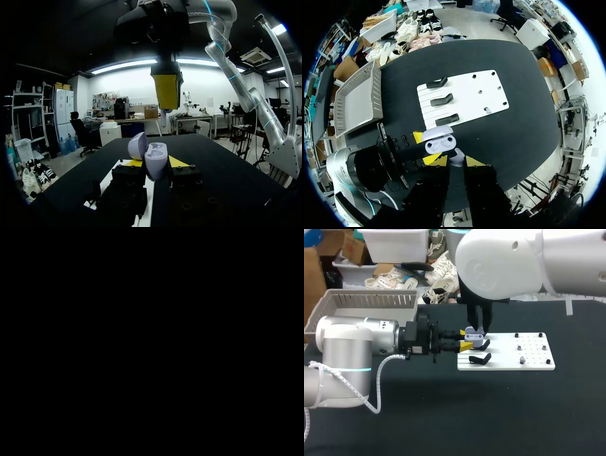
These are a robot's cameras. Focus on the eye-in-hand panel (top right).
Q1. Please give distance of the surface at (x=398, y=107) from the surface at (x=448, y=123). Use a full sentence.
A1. Measured in 3D, the distance from the surface at (x=398, y=107) to the surface at (x=448, y=123) is 18.9cm.

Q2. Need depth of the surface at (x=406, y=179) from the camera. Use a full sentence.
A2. The scene depth at the surface at (x=406, y=179) is 28.6cm.

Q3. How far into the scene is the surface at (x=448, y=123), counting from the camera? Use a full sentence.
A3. The distance from the camera to the surface at (x=448, y=123) is 29.0cm.

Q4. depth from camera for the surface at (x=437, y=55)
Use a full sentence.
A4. The surface at (x=437, y=55) lies at roughly 33.2cm from the camera.

